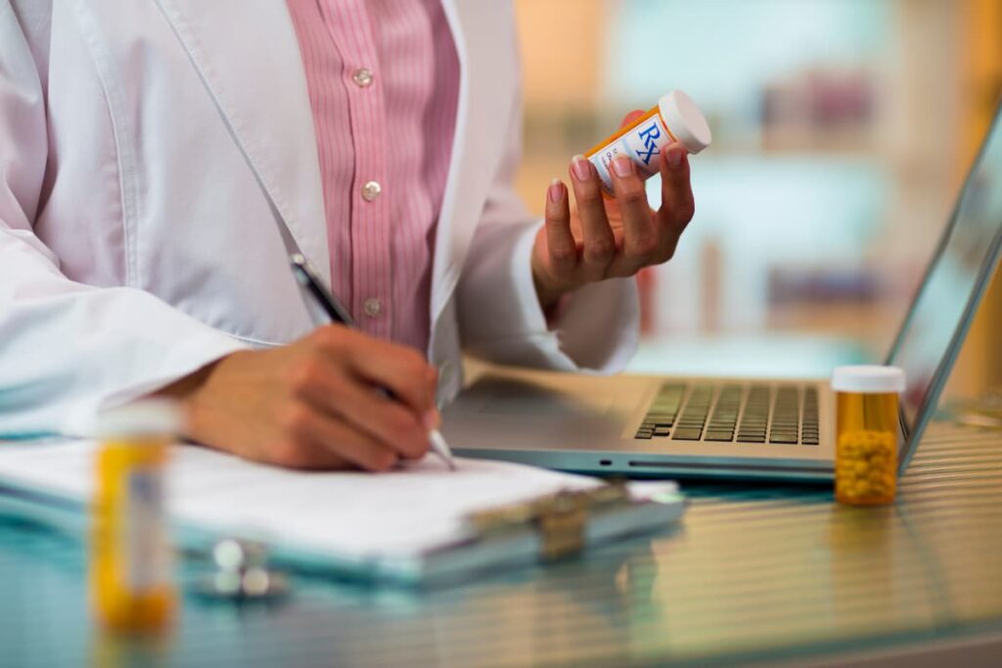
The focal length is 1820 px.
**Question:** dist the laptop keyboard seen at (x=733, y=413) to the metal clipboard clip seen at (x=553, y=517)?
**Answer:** It's about 13.7 inches.

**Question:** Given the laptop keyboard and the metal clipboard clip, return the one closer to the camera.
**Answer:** the metal clipboard clip

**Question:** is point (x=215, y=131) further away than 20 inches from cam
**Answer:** Yes.

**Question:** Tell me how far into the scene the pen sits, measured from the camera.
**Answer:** Maybe 35.2 inches.

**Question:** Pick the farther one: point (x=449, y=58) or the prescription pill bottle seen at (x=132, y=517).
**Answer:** The more distant is point (x=449, y=58).

